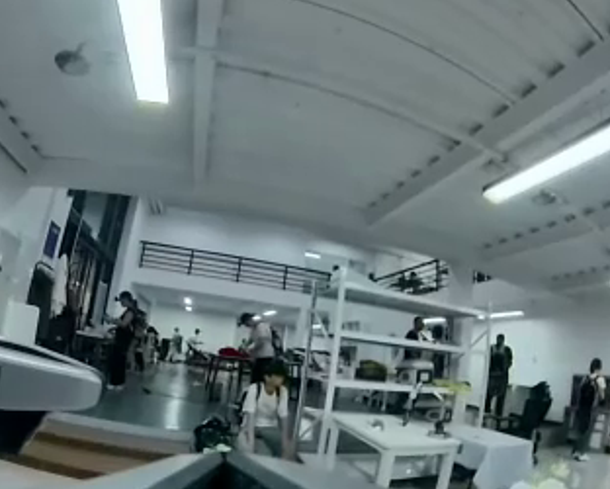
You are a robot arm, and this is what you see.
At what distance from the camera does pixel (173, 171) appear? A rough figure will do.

I'd estimate 2.9 m.

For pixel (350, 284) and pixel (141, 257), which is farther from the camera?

My answer is pixel (141, 257).

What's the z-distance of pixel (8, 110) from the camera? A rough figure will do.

Its depth is about 1.8 m.

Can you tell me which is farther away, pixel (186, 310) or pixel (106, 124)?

Farther: pixel (186, 310)

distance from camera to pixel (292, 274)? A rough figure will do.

It's 4.7 m away.

